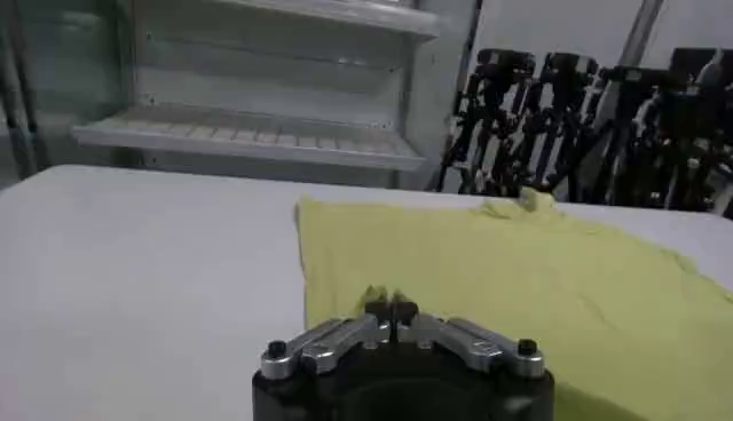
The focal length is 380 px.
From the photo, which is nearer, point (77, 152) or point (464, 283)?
point (464, 283)

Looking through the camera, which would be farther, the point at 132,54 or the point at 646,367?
the point at 132,54

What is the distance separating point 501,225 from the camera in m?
0.537

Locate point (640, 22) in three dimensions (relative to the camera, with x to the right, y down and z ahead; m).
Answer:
(1.194, -0.845, 1.639)

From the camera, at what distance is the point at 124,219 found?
1.348 feet

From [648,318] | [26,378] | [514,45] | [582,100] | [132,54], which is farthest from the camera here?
[514,45]

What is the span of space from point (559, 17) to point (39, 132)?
5.954 feet

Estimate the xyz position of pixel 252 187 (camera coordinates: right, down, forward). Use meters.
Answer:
(-0.166, -0.041, 0.546)

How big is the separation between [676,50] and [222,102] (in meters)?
1.990

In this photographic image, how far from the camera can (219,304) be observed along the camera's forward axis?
0.302 m

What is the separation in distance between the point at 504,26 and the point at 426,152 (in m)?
0.843

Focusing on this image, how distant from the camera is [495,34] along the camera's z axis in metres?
1.548

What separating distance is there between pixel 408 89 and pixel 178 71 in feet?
2.481

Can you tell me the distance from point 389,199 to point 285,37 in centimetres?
91.1

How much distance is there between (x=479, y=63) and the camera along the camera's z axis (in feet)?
4.196

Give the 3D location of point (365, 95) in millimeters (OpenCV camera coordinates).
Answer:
(-6, -424, 1338)

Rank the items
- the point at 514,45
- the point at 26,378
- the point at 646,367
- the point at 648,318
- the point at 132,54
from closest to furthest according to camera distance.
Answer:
the point at 26,378, the point at 646,367, the point at 648,318, the point at 132,54, the point at 514,45

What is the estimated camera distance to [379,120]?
1.379 metres

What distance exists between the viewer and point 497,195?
1180 millimetres

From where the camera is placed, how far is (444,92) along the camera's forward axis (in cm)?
98.6

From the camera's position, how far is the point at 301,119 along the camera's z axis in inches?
51.66

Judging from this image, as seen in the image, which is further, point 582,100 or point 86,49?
point 582,100

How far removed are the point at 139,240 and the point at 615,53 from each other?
6.651 ft
